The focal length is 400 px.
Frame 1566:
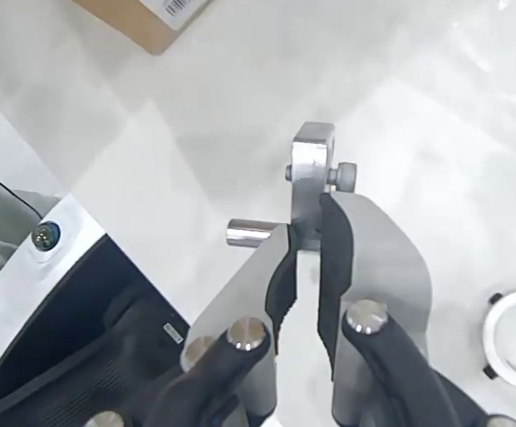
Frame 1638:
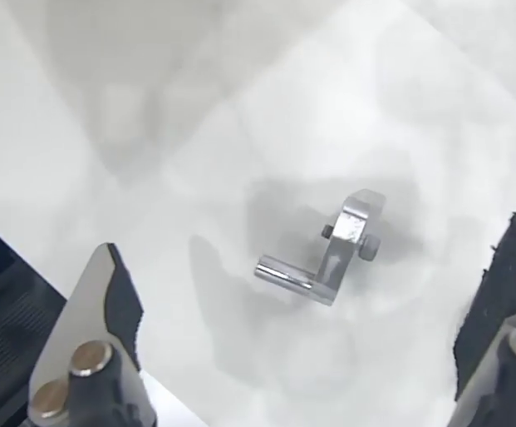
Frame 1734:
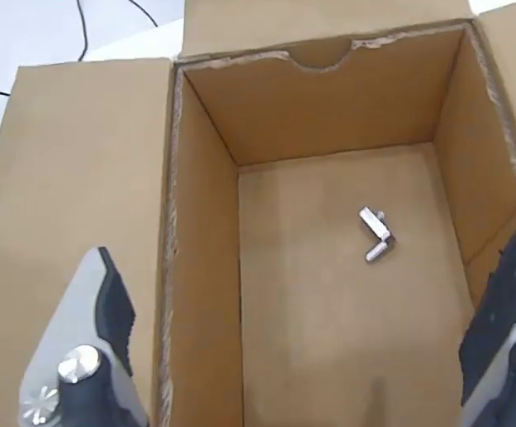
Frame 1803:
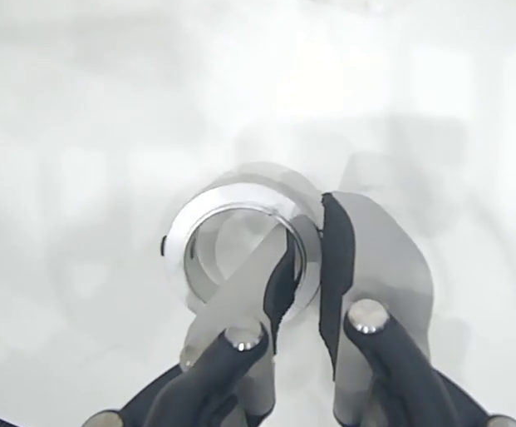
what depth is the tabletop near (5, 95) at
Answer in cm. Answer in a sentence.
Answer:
In this image, the depth of the tabletop near (5, 95) is roughly 14.8 centimetres.
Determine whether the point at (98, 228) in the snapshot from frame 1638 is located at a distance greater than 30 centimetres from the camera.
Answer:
No
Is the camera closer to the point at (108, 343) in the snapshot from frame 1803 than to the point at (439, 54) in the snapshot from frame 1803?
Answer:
No
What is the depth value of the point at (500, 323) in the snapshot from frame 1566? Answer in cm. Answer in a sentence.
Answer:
The point at (500, 323) in the snapshot from frame 1566 is at a depth of 18.2 centimetres.
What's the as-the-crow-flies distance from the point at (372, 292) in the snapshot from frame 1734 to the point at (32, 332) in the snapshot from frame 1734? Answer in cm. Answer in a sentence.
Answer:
The actual distance between the point at (372, 292) in the snapshot from frame 1734 and the point at (32, 332) in the snapshot from frame 1734 is close to 26.4 centimetres.
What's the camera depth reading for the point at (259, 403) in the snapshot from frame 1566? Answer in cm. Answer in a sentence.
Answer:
The camera's distance to the point at (259, 403) in the snapshot from frame 1566 comes out to 8.8 centimetres.
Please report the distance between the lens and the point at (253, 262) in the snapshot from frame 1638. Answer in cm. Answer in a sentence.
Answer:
The distance from the camera to the point at (253, 262) in the snapshot from frame 1638 is 17.7 centimetres.
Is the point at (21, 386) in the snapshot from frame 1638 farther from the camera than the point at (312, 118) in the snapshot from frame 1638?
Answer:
Yes
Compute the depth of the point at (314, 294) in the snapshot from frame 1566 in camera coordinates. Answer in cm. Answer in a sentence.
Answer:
The z-distance from the camera to the point at (314, 294) in the snapshot from frame 1566 is 23.1 centimetres.
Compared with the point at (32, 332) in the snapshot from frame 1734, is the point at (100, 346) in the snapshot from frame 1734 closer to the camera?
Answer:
Yes
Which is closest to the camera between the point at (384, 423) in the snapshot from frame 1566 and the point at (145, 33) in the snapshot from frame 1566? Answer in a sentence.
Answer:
Weighing the point at (384, 423) in the snapshot from frame 1566 against the point at (145, 33) in the snapshot from frame 1566 for camera distance, the nearer is the point at (384, 423) in the snapshot from frame 1566.
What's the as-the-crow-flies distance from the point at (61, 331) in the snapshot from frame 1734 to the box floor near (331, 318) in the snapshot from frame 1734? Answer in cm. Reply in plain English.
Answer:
Straight-line distance, the point at (61, 331) in the snapshot from frame 1734 to the box floor near (331, 318) in the snapshot from frame 1734: 29.8 centimetres.
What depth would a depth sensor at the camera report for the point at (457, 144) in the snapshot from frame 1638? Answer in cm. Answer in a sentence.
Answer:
Relative to the camera, the point at (457, 144) in the snapshot from frame 1638 sits at a depth of 14.3 centimetres.
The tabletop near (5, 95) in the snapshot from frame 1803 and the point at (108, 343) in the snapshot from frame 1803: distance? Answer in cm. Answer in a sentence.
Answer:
Measured point to point, the tabletop near (5, 95) in the snapshot from frame 1803 and the point at (108, 343) in the snapshot from frame 1803 are 9.9 centimetres apart.
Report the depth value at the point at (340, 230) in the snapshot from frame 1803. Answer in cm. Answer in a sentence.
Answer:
The depth of the point at (340, 230) in the snapshot from frame 1803 is 10.7 centimetres.
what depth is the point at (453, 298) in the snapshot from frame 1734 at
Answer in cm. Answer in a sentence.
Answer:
The point at (453, 298) in the snapshot from frame 1734 sits 34.2 centimetres from the camera.
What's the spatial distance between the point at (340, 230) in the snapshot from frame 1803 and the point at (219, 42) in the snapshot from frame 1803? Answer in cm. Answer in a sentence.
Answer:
The vector from the point at (340, 230) in the snapshot from frame 1803 to the point at (219, 42) in the snapshot from frame 1803 has a length of 6.7 centimetres.
